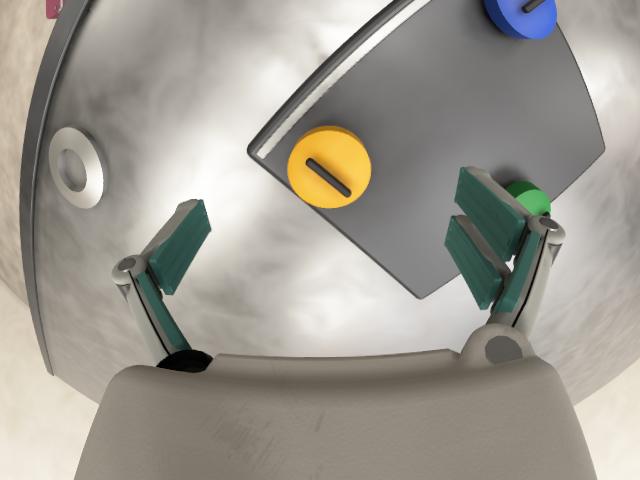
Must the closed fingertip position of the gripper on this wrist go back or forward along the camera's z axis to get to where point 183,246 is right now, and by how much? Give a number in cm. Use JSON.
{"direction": "back", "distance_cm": 2.3}

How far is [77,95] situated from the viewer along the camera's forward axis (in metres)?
0.17

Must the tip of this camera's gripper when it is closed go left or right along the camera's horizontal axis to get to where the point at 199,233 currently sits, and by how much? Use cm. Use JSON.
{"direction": "left", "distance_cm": 6.1}

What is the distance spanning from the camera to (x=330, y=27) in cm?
14.9

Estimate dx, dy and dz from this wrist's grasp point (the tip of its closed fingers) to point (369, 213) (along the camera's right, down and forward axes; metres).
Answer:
(0.033, -0.006, 0.084)

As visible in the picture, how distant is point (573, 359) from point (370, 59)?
0.71 metres

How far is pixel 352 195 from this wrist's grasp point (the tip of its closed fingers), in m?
0.05

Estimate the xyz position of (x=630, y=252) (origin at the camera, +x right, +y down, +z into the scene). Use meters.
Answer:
(0.478, 0.019, 0.239)

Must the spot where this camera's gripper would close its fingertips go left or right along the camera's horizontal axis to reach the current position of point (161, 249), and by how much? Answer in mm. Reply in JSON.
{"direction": "left", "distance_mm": 64}

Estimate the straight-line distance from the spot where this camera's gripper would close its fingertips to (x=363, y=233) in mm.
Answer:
100

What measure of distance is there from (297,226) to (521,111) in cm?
20.7

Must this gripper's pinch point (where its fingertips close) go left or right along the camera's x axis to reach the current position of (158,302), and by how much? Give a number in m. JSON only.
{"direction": "left", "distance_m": 0.052}

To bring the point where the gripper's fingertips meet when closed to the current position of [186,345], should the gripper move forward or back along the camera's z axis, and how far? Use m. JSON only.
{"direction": "back", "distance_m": 0.067}

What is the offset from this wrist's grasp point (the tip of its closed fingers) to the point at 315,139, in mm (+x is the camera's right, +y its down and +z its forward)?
(-7, -45, 28)

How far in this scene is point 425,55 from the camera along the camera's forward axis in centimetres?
14.5

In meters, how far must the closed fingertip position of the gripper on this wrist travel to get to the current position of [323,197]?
0.05

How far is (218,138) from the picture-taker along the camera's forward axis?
196 mm

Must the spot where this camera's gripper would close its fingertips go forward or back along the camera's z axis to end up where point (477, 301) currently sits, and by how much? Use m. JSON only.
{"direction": "back", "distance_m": 0.027}

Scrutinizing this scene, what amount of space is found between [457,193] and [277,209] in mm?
149

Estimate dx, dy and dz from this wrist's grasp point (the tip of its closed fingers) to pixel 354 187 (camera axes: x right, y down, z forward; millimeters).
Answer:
(17, -18, 42)
